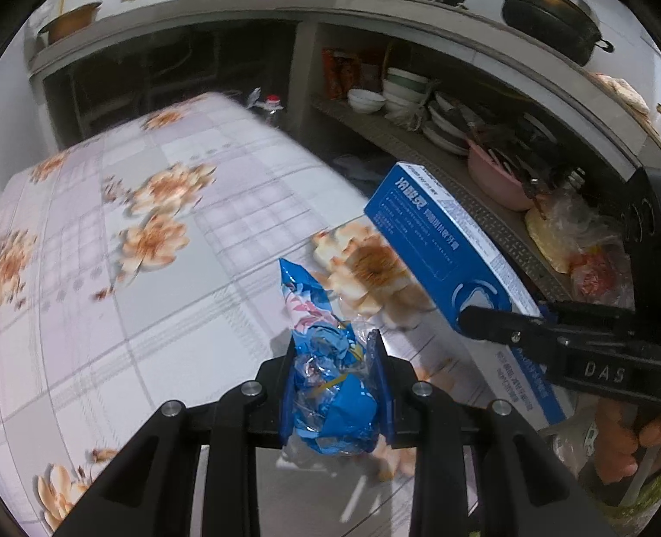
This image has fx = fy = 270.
### box visible?
Yes

### At which pixel can you see the crumpled blue plastic wrapper, and how far away, in centimeters? (Use "absent" if it's out of view.)
(328,374), 8.7 cm

### Estimate the camera's range to pixel (476,380). I need it in centimeters.
17.3

